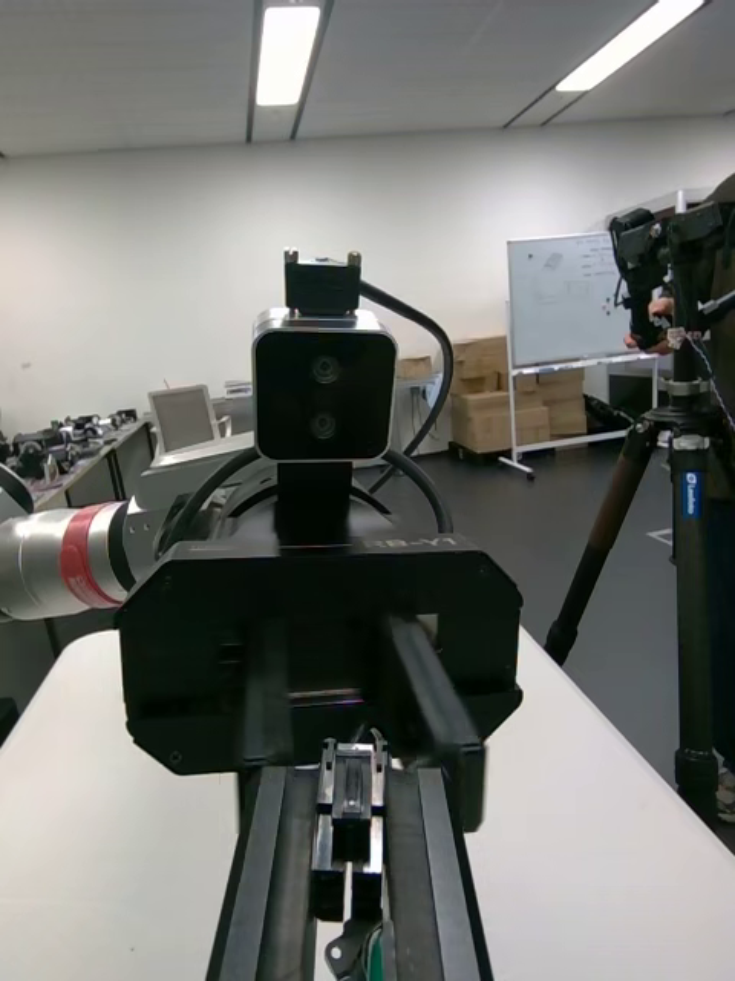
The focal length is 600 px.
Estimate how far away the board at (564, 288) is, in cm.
414.2
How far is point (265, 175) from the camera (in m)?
4.61
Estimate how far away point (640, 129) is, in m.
5.02
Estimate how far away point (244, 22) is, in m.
3.15
